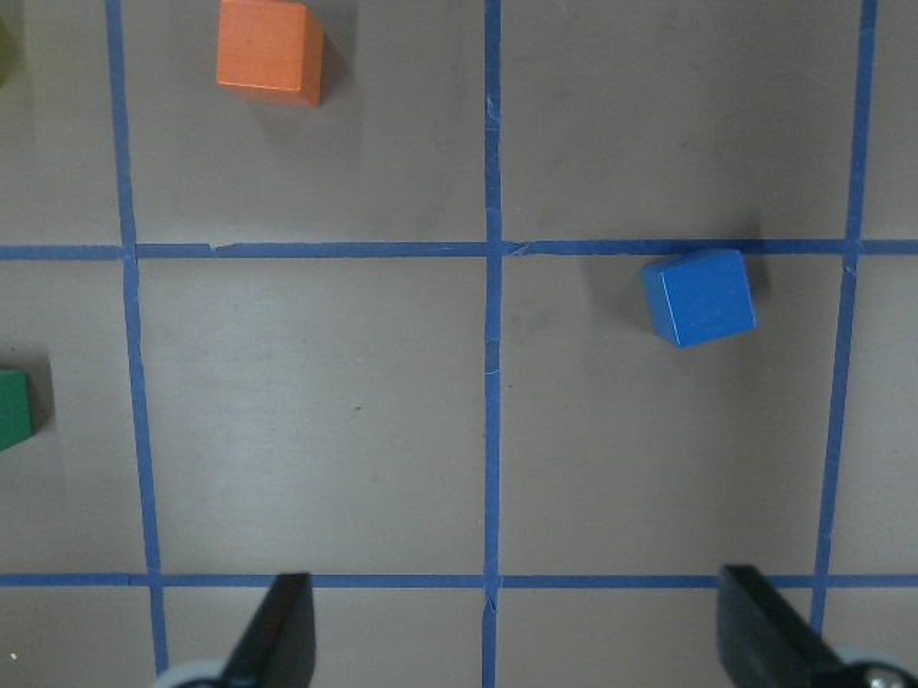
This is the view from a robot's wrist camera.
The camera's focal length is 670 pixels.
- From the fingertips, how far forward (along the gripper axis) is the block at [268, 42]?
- 24.2 cm
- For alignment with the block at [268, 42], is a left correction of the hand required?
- yes
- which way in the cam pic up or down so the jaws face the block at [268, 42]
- up
